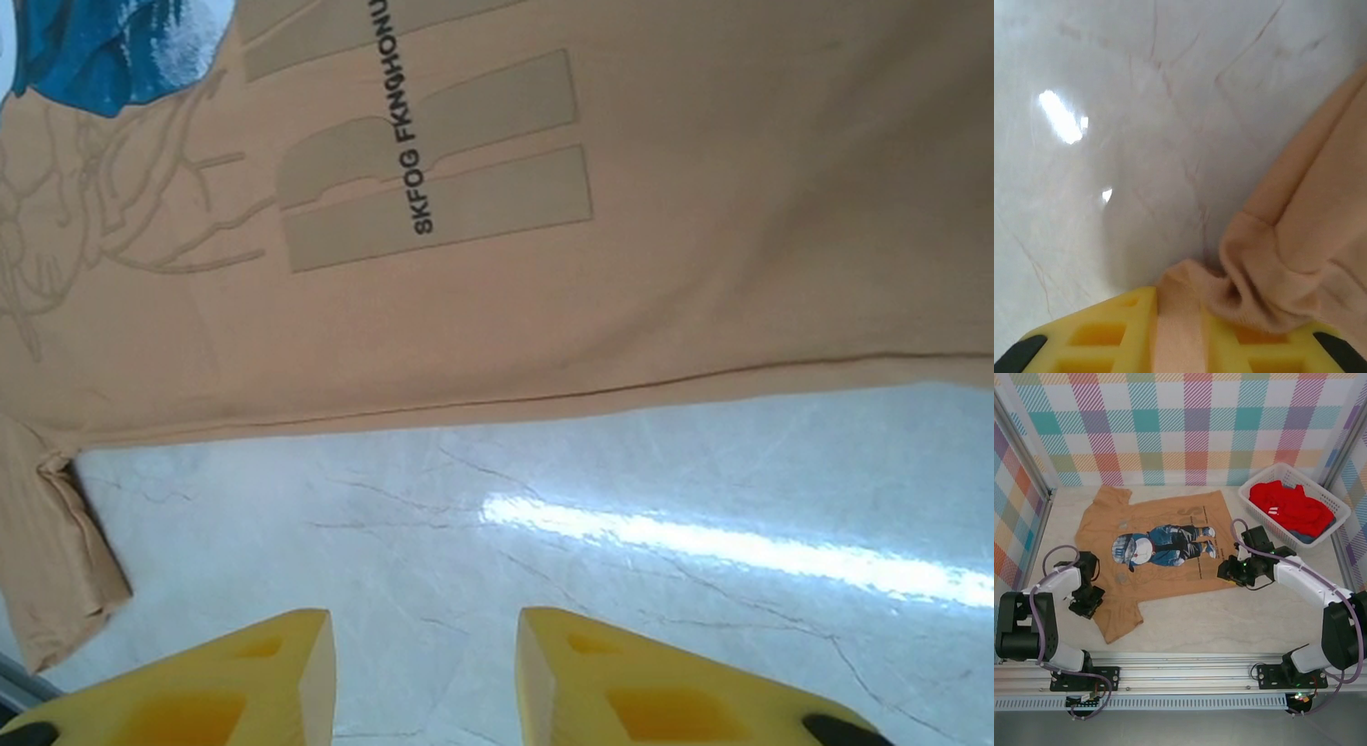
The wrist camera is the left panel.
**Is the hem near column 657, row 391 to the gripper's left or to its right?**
Right

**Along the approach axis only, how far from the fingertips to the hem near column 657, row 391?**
7.9 cm

